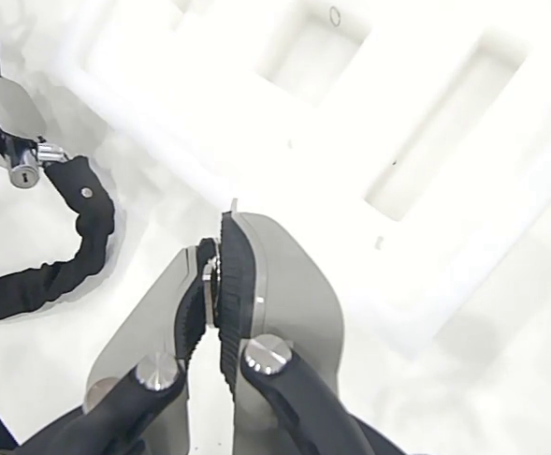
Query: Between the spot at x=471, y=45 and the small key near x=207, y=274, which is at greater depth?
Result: The spot at x=471, y=45
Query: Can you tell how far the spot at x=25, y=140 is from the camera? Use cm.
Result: 28.8 centimetres
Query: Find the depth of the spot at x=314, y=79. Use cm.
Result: 27.0 centimetres
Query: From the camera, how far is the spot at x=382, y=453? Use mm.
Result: 79 millimetres
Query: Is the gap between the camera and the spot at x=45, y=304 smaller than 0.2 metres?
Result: No
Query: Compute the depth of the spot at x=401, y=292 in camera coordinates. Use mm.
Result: 231 millimetres
